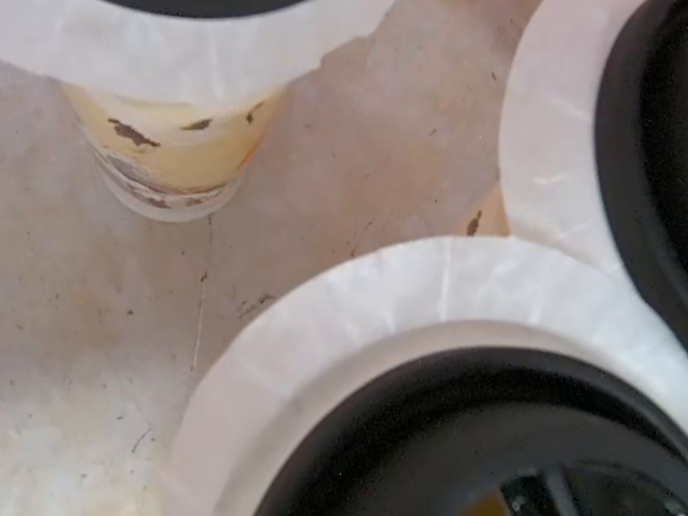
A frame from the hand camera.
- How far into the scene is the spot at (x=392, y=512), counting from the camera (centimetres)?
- 8.7 centimetres or so.
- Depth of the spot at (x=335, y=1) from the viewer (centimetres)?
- Estimated at 12.5 centimetres.
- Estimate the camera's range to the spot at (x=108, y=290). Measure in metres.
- Looks like 0.269 metres.
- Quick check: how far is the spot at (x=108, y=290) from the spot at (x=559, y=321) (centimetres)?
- Just about 19.9 centimetres.
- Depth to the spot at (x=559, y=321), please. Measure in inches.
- I'd estimate 4.4 inches.
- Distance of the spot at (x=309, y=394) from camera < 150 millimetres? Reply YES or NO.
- YES
